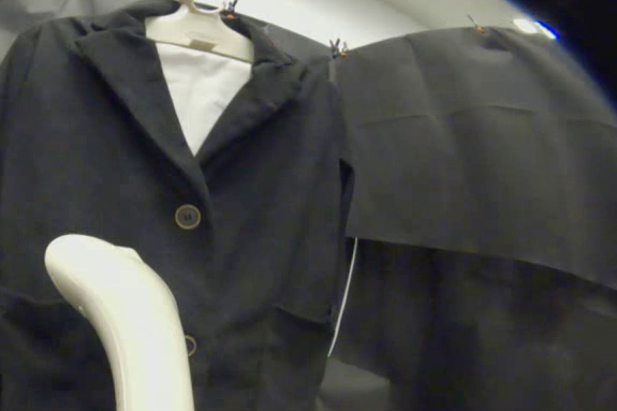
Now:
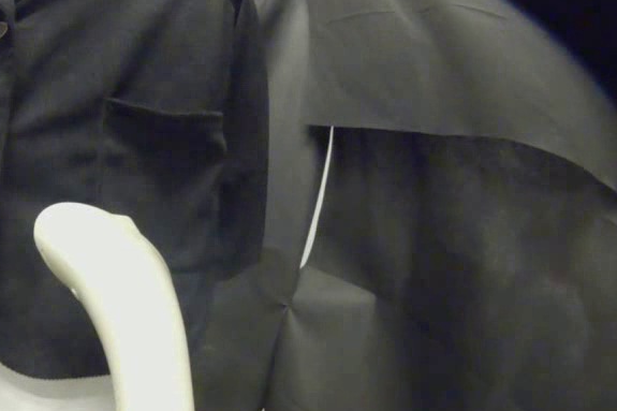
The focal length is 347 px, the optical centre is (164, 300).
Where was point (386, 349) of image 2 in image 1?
out of view
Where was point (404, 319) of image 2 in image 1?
[413, 395]
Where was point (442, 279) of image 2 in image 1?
[443, 362]
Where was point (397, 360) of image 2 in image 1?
out of view
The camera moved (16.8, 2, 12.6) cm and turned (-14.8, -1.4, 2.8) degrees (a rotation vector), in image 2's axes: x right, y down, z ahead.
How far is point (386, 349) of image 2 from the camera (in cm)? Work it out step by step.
In image 1: out of view, so can't triangulate
Depth ≈ 58.0 cm
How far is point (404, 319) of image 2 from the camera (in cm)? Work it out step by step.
In image 1: (413, 395)
Lens distortion: too large to triangulate
Depth ≈ 54.2 cm
